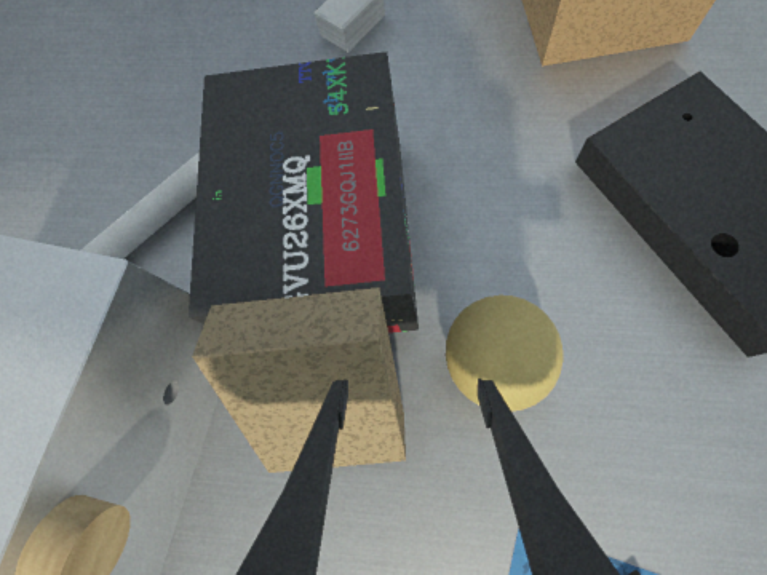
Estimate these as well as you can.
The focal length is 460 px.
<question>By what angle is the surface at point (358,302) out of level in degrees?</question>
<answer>30</answer>
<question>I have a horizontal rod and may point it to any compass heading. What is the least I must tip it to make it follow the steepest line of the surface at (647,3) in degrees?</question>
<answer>90</answer>
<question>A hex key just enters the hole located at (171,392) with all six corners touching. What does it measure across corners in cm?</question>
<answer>0.8</answer>
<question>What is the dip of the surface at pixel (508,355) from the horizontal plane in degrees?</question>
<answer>11</answer>
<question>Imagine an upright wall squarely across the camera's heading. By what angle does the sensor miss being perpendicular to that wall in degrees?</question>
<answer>18</answer>
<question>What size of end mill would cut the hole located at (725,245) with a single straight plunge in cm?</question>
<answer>1.0</answer>
